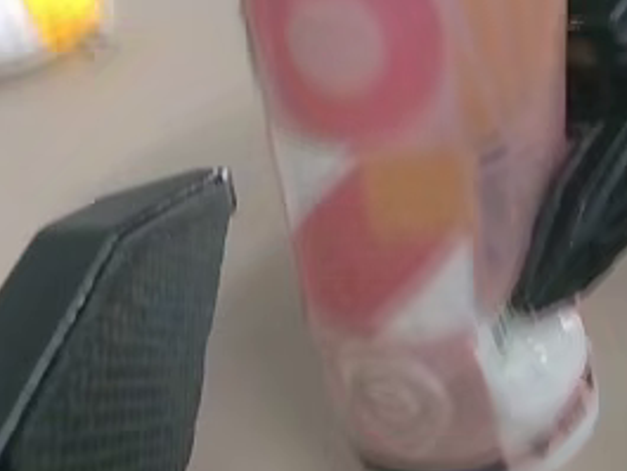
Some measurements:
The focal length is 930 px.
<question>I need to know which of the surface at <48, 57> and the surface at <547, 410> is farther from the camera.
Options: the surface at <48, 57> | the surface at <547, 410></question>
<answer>the surface at <48, 57></answer>
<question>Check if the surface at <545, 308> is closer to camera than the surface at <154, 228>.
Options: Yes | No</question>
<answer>No</answer>
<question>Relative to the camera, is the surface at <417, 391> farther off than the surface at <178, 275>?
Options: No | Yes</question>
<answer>Yes</answer>
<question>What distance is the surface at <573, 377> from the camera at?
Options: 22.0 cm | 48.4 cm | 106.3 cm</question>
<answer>22.0 cm</answer>
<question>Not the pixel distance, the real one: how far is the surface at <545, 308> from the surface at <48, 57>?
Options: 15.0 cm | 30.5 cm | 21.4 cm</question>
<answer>30.5 cm</answer>
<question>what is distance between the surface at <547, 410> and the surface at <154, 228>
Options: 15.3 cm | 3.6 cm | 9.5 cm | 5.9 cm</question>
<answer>15.3 cm</answer>
